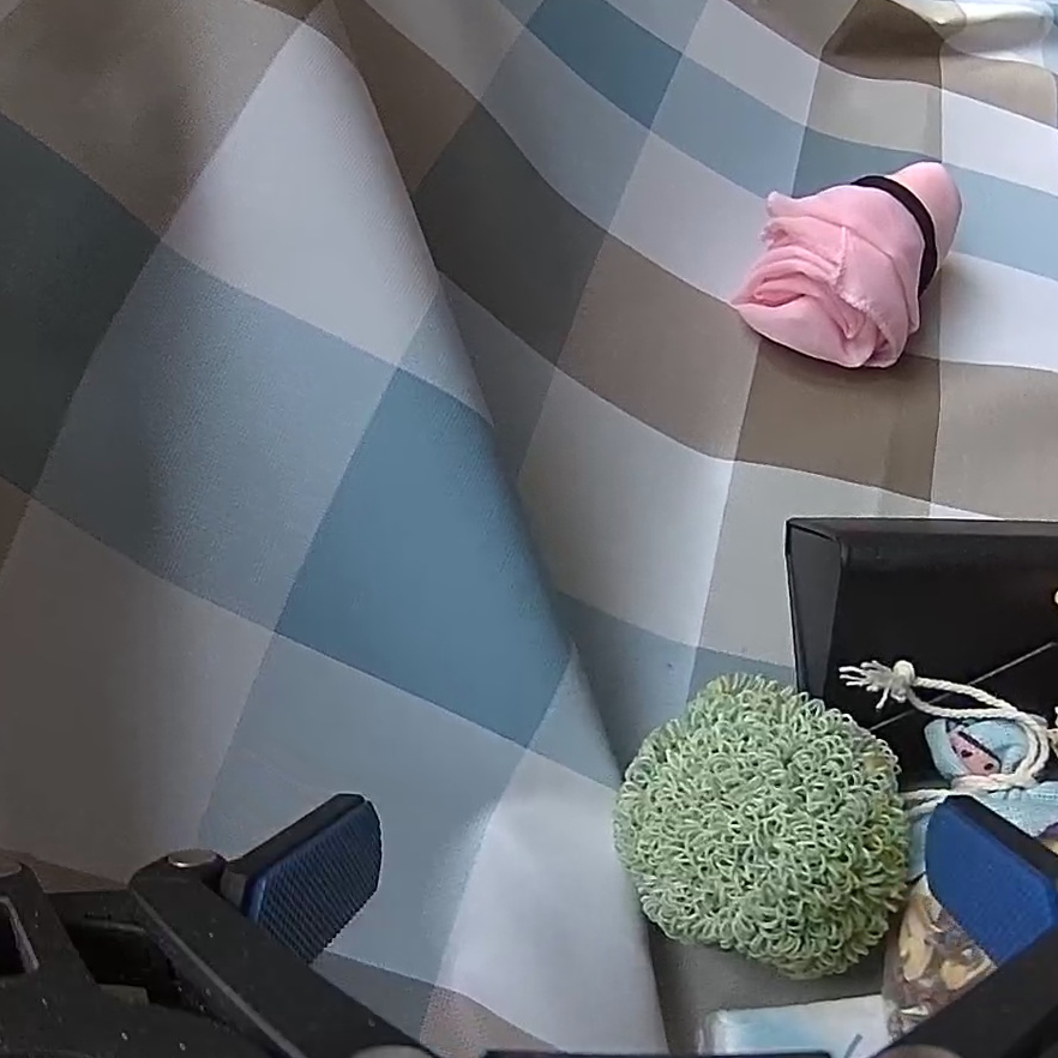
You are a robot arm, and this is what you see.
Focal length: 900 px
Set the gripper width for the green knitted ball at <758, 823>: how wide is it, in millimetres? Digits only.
62
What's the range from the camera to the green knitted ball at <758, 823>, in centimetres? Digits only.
16.3
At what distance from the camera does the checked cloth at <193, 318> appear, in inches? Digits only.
6.3
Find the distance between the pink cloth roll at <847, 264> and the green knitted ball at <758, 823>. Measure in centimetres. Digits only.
17.3
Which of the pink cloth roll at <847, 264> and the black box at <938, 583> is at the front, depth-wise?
black box
